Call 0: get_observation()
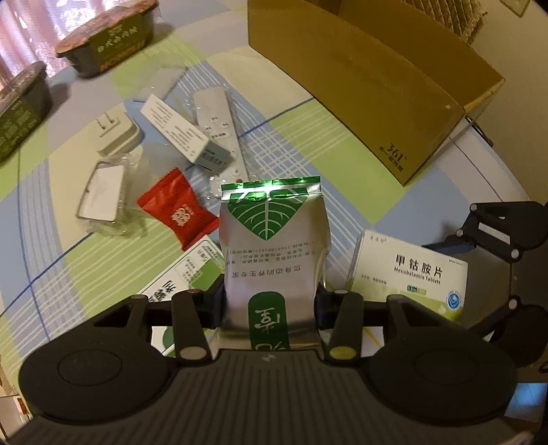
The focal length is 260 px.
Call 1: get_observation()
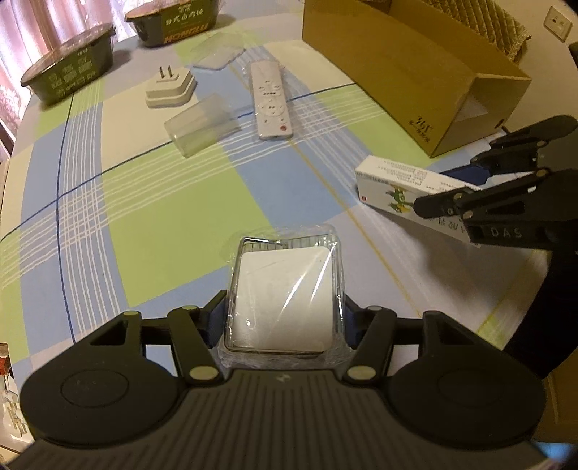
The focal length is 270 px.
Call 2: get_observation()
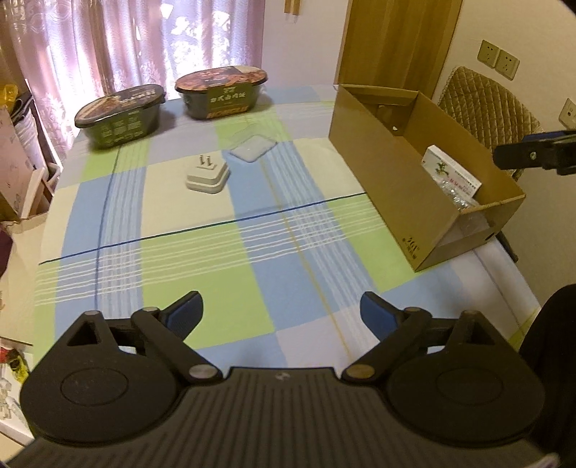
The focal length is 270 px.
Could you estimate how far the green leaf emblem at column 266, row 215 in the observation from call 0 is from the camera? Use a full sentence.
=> The camera sees the green leaf emblem at column 266, row 215 in the observation from call 0 at a depth of 11.8 centimeters.
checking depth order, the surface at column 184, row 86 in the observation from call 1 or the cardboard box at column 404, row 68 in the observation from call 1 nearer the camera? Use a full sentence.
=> Of the surface at column 184, row 86 in the observation from call 1 and the cardboard box at column 404, row 68 in the observation from call 1, the camera is closer to the cardboard box at column 404, row 68 in the observation from call 1.
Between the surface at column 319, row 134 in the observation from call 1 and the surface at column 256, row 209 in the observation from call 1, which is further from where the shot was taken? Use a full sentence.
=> Of the two, the surface at column 256, row 209 in the observation from call 1 and the surface at column 319, row 134 in the observation from call 1, the farther is the surface at column 319, row 134 in the observation from call 1.
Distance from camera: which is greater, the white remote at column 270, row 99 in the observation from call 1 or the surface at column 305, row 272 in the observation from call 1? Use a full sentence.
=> Of the white remote at column 270, row 99 in the observation from call 1 and the surface at column 305, row 272 in the observation from call 1, the camera is farther from the white remote at column 270, row 99 in the observation from call 1.
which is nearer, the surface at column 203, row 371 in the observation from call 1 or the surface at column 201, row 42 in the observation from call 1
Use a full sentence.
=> Comparing the surface at column 203, row 371 in the observation from call 1 and the surface at column 201, row 42 in the observation from call 1, the smaller distance from the camera belongs to the surface at column 203, row 371 in the observation from call 1.
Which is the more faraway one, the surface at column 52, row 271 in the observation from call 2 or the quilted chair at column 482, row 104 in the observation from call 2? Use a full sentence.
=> For the surface at column 52, row 271 in the observation from call 2 versus the quilted chair at column 482, row 104 in the observation from call 2, the deeper object is the quilted chair at column 482, row 104 in the observation from call 2.
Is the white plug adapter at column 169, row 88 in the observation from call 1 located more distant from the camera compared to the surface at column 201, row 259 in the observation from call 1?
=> yep
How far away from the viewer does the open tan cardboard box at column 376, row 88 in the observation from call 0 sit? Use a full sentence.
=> The depth at the open tan cardboard box at column 376, row 88 in the observation from call 0 is 21.4 centimeters.
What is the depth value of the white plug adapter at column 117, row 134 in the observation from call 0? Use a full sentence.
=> The camera is separated from the white plug adapter at column 117, row 134 in the observation from call 0 by 24.7 centimeters.
